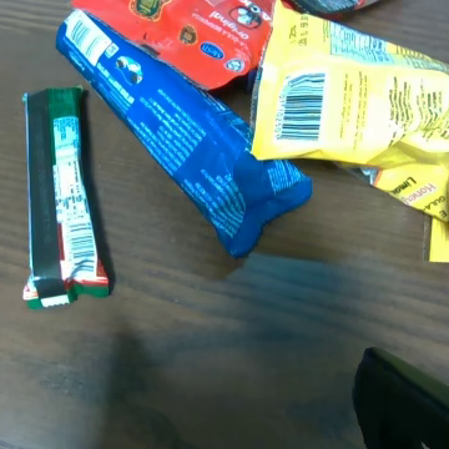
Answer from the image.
To line up with the blue packet at (x=242, y=188), the gripper should sidestep right.
best vertical move in the frame to get away from the puffed yellow packet at (x=364, y=105): down
Best lateral move for the gripper to line up with the red packet at (x=206, y=35): right.
Side of the puffed yellow packet at (x=364, y=105) the gripper is on (as seen in the image): left
Vertical direction of the red packet at (x=206, y=35) from the blue packet at (x=242, y=188) in the frame: up
